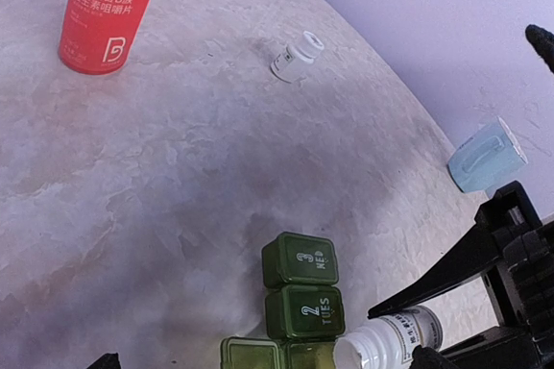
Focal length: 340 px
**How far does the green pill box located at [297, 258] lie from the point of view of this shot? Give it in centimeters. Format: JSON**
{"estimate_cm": 18.2}

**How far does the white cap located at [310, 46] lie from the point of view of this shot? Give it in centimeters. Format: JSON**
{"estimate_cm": 28.8}

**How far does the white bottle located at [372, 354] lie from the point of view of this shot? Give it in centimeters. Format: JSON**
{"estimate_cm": 14.2}

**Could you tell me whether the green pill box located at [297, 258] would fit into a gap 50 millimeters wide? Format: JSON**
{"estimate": true}

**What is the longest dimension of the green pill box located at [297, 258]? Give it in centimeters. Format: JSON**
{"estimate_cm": 4.3}

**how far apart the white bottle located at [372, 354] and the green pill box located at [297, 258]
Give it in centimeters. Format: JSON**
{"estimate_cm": 6.5}

